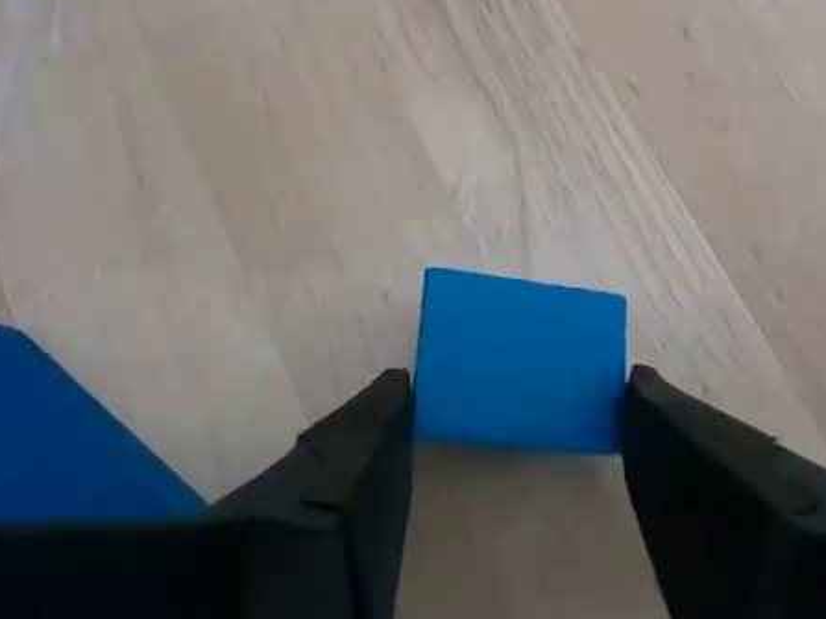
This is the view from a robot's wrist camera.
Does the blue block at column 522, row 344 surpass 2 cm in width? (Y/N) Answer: Y
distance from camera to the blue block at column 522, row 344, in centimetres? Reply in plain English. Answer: It's about 10.4 cm away.
